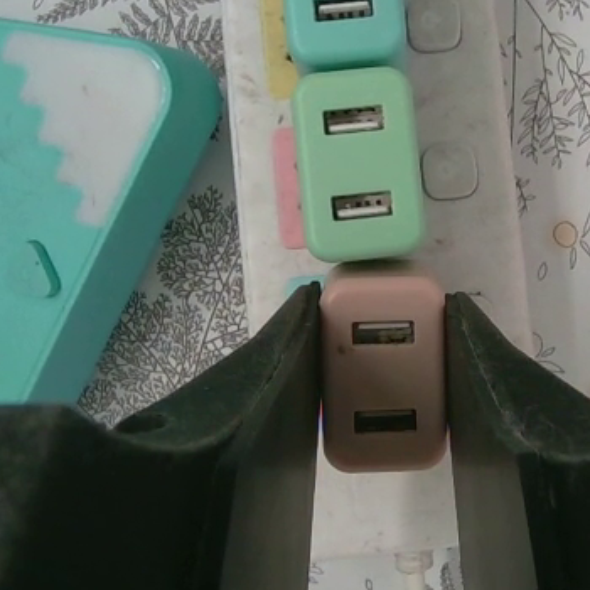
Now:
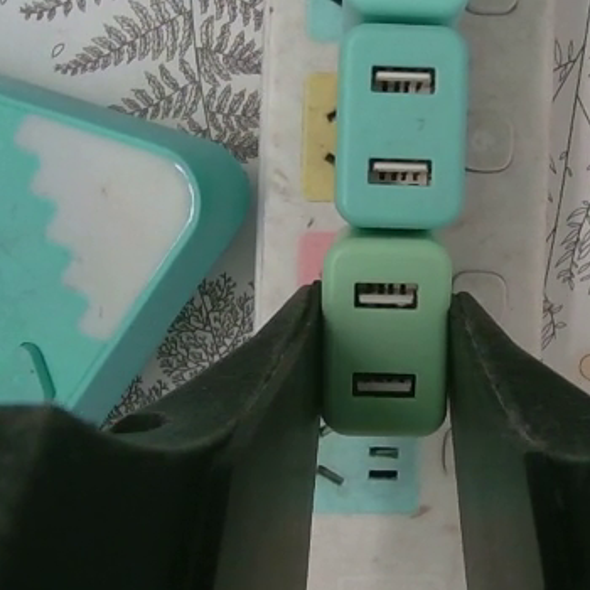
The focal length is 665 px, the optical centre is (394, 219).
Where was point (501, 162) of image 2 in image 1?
[445, 33]
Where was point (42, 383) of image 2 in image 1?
[48, 274]
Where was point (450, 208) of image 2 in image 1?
[384, 32]
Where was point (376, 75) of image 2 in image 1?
out of view
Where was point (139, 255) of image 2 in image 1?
[122, 142]
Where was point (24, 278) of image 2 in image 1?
[22, 181]
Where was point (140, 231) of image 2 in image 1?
[121, 120]
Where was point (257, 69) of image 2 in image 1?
out of view
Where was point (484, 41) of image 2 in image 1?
out of view
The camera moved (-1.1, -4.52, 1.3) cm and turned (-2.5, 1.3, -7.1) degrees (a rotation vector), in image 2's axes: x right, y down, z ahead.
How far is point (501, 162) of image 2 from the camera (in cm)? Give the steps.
In image 1: (445, 33)
Lens distortion: small
With the camera's turn undone = (445, 33) rotated by (2.5, -1.3, 7.1) degrees = (455, 9)
Parallax in y = 9 - 162 = -153 px
Pixels from centre = 9 - 219 = -210 px
Depth = (focal length * move down - pixels from centre * move ahead) / parallax = (665 * (-4.52) - (-210) * 1.3) / (-153) = (-3005.8 - (-273)) / (-153) = -2732.8 / (-153) = 17.9 cm
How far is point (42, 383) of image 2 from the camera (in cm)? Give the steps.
In image 1: (48, 274)
Lens distortion: small
With the camera's turn undone = (48, 274) rotated by (2.5, -1.3, 7.1) degrees = (27, 201)
Parallax in y = 201 - 383 = -182 px
Pixels from centre = 201 - 219 = -18 px
Depth = (focal length * move down - pixels from centre * move ahead) / parallax = (665 * (-4.52) - (-18) * 1.3) / (-182) = (-3005.8 - (-23.4)) / (-182) = -2982.4 / (-182) = 16.4 cm
